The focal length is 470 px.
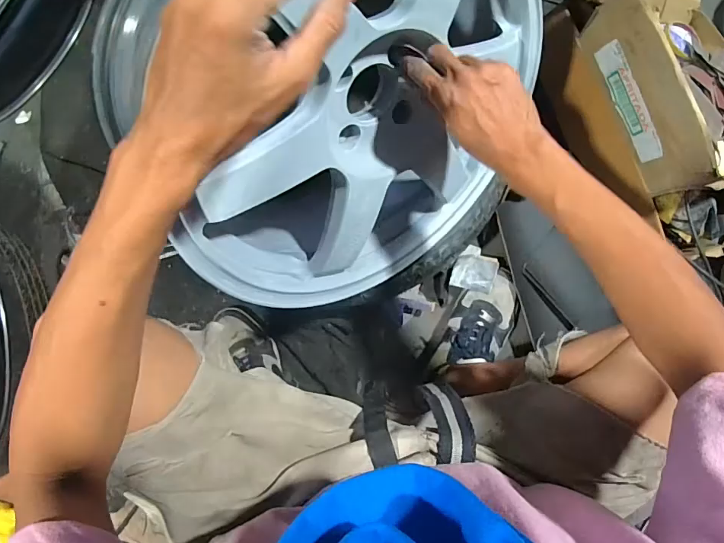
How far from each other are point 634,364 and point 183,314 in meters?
0.686

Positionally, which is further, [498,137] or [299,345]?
[299,345]

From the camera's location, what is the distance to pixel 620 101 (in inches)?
23.37

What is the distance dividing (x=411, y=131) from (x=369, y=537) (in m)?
0.404

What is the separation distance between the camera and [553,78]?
720 millimetres

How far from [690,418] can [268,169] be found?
36.3 centimetres

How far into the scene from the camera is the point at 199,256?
37.7 centimetres

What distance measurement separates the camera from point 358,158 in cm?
46.1

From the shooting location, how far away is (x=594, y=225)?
0.328 metres

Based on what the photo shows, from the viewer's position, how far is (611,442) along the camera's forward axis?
1.285 feet

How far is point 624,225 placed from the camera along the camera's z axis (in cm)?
31.4

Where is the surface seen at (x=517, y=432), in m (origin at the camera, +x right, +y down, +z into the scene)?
(0.168, 0.168, 0.461)

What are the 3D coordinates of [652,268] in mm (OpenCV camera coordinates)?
(210, -10, 294)

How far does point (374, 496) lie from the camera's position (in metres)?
0.272

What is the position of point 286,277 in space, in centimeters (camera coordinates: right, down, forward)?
(-8.1, 0.6, 50.0)

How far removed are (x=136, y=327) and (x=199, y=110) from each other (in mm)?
134

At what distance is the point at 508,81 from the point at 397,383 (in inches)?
21.01

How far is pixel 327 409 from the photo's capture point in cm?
45.3

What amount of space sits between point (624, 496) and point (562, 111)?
24.35 inches
